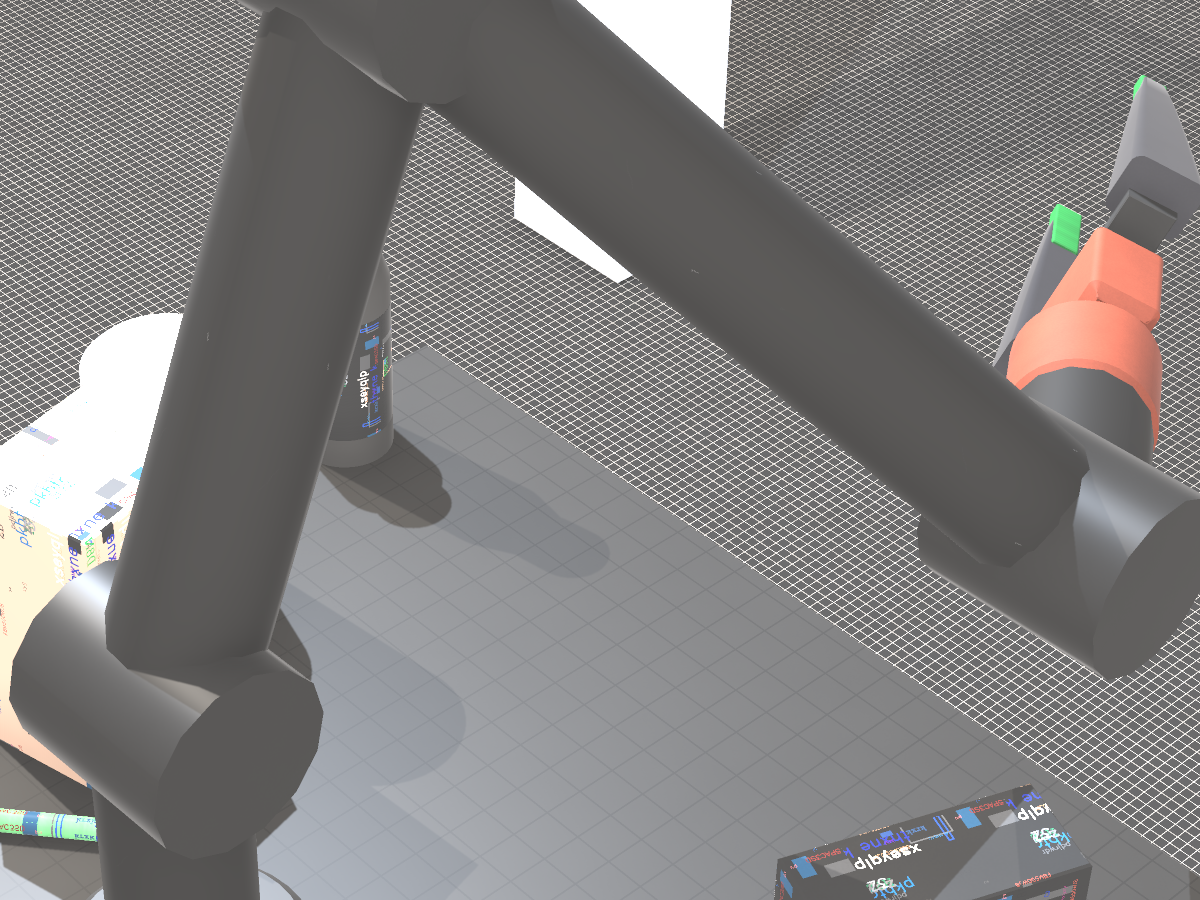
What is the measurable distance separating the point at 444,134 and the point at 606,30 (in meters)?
2.340

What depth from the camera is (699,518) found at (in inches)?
107.06

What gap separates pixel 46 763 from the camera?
45.57 inches

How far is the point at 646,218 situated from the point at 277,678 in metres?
0.190

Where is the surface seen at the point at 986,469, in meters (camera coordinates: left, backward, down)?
(-0.127, -0.965, 0.006)

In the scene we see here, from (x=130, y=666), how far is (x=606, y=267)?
2.088 meters

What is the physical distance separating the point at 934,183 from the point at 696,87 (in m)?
0.359

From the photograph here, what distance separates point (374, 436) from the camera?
1.305 meters

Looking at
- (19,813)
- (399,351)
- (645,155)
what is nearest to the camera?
(645,155)

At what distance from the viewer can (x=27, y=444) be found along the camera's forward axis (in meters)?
1.107

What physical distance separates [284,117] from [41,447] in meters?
0.281

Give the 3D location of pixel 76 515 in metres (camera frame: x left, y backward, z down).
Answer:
(0.191, -1.075, 0.024)

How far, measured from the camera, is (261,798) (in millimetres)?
966

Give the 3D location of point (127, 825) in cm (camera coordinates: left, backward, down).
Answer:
(15.6, -97.1, 12.4)

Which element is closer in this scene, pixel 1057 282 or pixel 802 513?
pixel 1057 282

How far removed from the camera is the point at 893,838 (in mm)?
920

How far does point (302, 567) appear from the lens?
1.256 metres

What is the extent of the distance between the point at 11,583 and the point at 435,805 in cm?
18.5

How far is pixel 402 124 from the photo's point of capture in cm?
87.8

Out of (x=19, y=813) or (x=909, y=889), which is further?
(x=19, y=813)

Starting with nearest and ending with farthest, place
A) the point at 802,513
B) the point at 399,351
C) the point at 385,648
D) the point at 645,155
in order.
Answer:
the point at 645,155 → the point at 385,648 → the point at 802,513 → the point at 399,351

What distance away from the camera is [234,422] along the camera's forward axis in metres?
0.902
